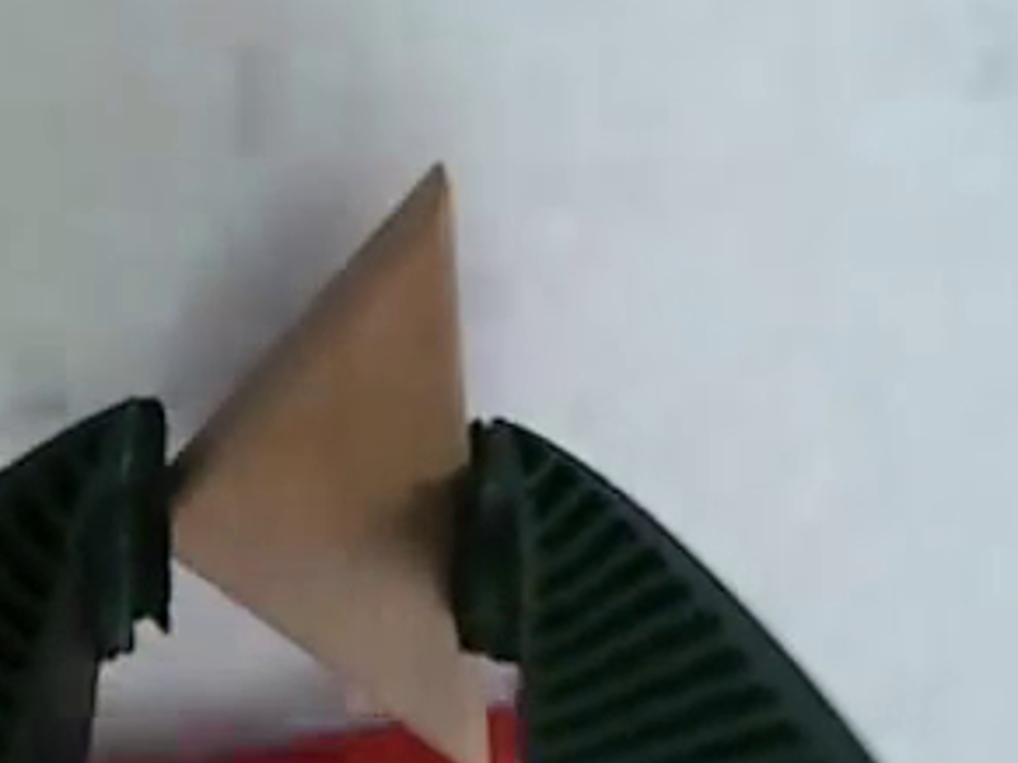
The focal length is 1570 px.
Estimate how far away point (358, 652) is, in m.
0.120
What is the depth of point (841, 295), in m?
0.122
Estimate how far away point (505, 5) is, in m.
0.114
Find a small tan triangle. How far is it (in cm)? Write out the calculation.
Pixel: (316, 484)
Endpoints: (183, 491), (455, 472)
Span in the image = √((455 - 183)² + (491 - 472)²) = 273 px
Physical span ≈ 2.0 cm
Distance = focal length × physical span / span in the image = 1570 × 2.0 / 273 = 11.5 cm
